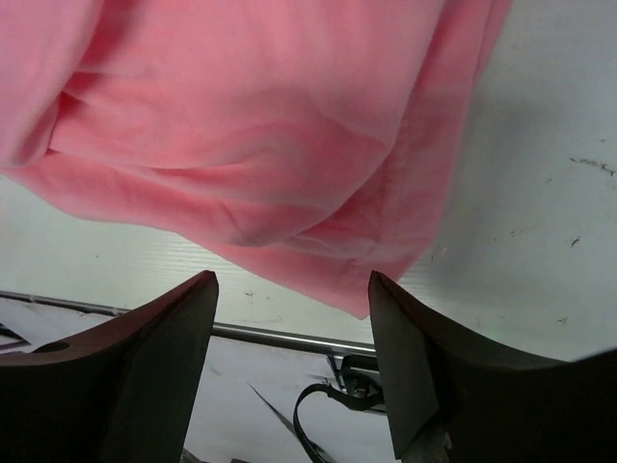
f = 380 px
Does this frame include the table? True or false?
True
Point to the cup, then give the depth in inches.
Not in this picture
